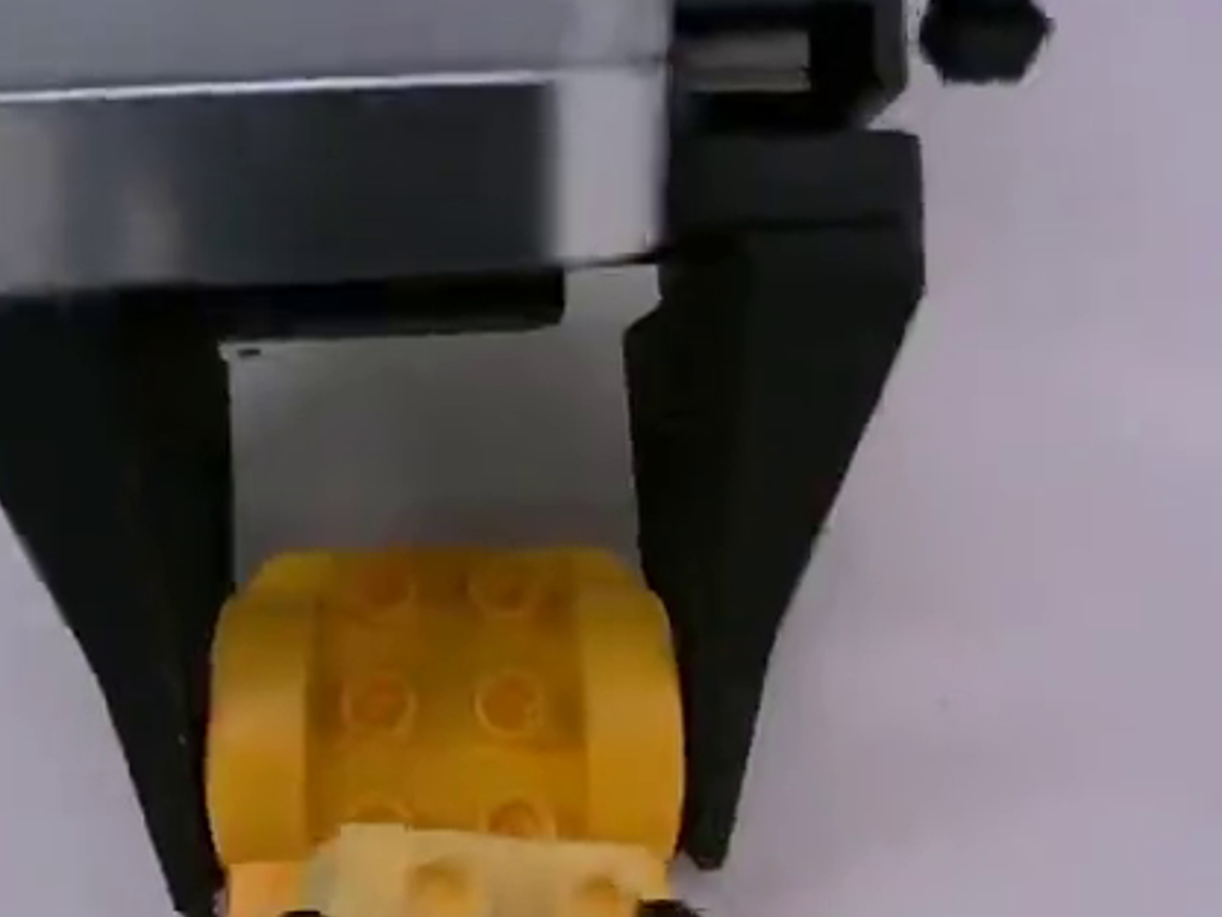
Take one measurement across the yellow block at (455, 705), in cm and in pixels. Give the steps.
Actual size ≈ 5.3 cm
Endpoints: (213, 710), (677, 701)
Size in the image = √((677 - 213)² + (710 - 701)²) = 464 px
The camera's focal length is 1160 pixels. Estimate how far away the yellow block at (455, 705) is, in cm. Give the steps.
Depth = focal length × actual size / size in the image = 1160 × 5.3 / 464 = 13.2 cm
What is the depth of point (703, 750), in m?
0.138
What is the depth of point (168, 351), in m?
0.129
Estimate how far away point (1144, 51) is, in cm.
24.2
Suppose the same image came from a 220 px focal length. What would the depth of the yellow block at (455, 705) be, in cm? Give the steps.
Depth = focal length × actual size / size in the image = 220 × 5.3 / 464 = 2.5 cm
